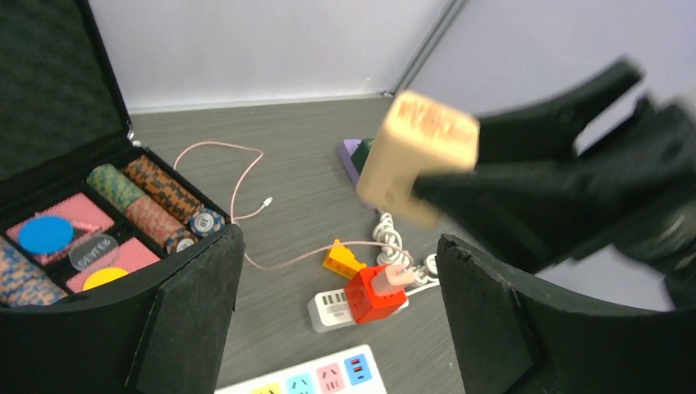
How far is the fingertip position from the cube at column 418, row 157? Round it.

3 inches

